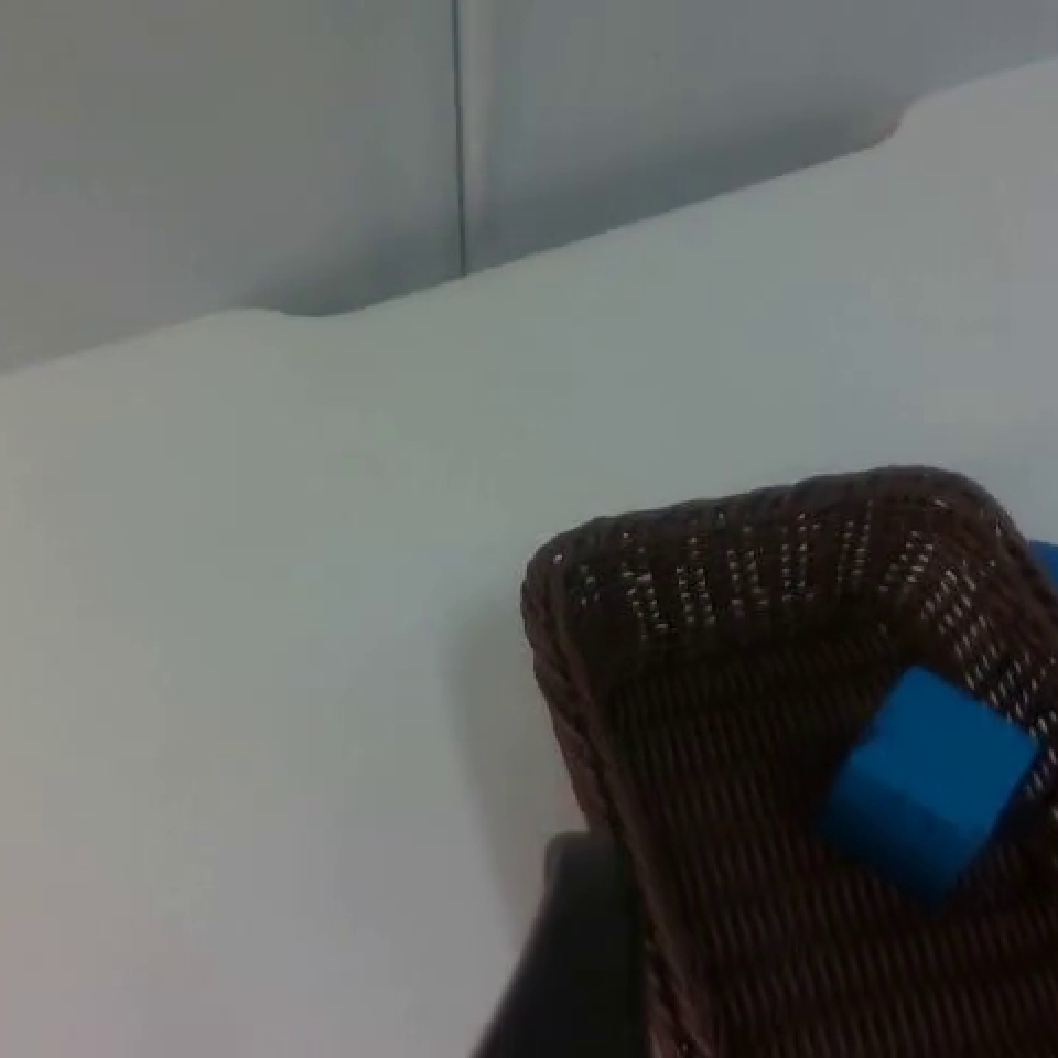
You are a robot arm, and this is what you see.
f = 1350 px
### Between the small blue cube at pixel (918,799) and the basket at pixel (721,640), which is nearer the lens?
small blue cube

